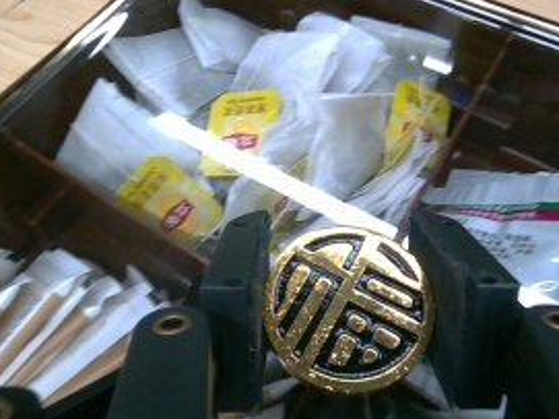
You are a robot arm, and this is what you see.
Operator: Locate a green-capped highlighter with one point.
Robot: not in frame
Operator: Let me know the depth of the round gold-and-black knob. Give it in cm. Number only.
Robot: 8.4
